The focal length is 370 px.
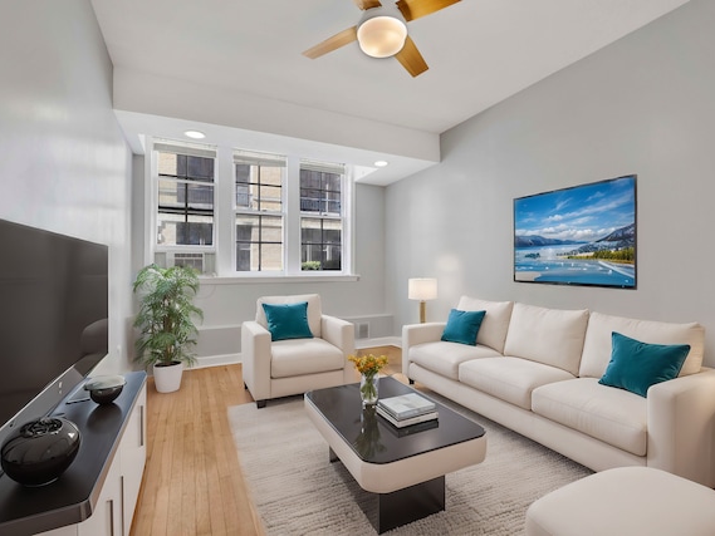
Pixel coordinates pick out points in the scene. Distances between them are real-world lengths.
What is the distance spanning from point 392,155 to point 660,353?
3.20 meters

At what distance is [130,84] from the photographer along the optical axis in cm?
317

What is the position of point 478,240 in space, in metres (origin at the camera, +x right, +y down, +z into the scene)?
(1.36, -0.31, 4.13)

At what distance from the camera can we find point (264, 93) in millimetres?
3623

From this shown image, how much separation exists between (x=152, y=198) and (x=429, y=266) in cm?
352

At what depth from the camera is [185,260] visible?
4543mm

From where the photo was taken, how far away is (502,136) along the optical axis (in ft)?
12.5

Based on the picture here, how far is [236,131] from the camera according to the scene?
11.9ft

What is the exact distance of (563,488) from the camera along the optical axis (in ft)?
4.53

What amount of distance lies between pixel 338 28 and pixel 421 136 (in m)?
2.10

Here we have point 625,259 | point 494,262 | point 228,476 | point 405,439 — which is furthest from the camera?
point 494,262

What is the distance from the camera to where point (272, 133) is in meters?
3.70

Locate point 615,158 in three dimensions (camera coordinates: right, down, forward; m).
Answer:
(1.99, -0.84, 2.83)

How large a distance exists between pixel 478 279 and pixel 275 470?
2.88 metres

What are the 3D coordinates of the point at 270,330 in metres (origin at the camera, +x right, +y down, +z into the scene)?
(-0.85, 0.62, 3.61)

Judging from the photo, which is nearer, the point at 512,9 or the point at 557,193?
the point at 512,9

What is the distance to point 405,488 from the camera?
1.77 m

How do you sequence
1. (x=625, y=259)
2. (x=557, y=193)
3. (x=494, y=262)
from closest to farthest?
1. (x=625, y=259)
2. (x=557, y=193)
3. (x=494, y=262)

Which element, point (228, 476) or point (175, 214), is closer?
point (228, 476)

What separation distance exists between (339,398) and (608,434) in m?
1.52

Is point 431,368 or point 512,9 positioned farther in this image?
point 431,368

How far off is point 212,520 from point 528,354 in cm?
252

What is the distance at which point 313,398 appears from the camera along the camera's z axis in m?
2.37
